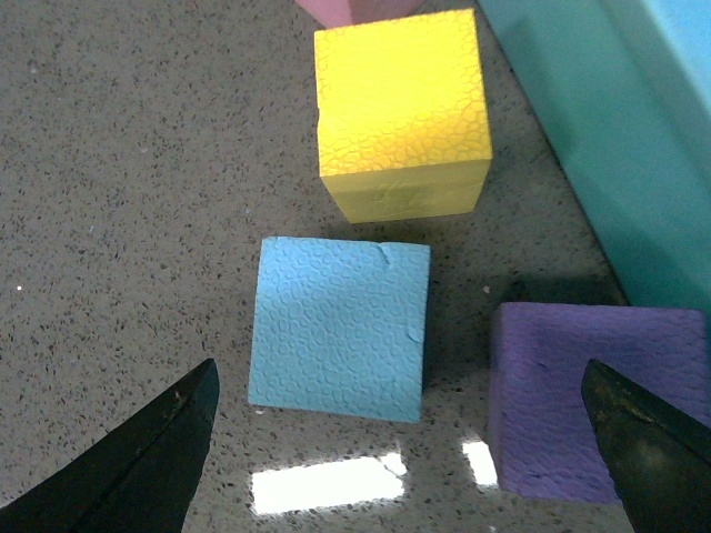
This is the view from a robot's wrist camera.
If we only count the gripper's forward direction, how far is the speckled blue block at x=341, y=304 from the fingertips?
0.044 m
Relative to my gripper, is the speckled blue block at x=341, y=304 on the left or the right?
Left
